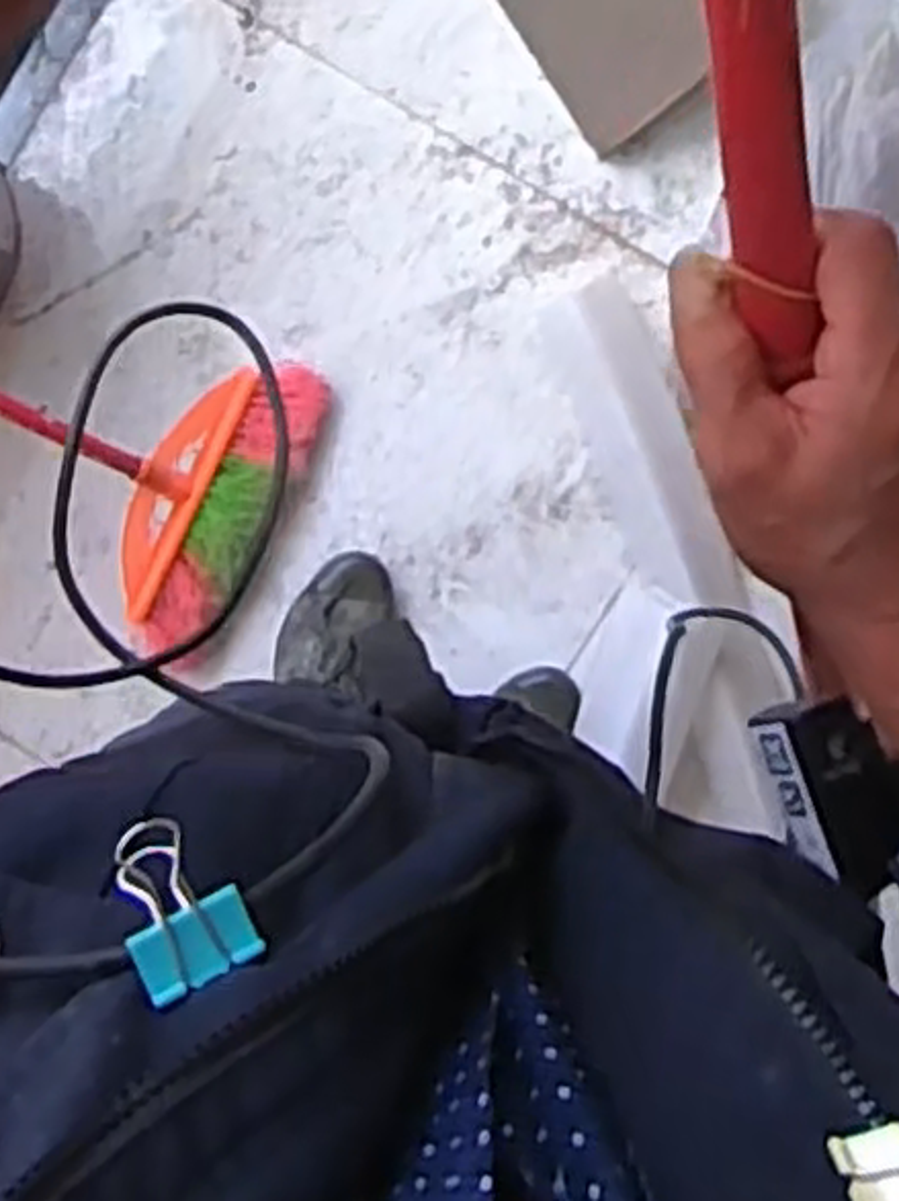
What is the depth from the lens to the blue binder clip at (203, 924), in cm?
28.8
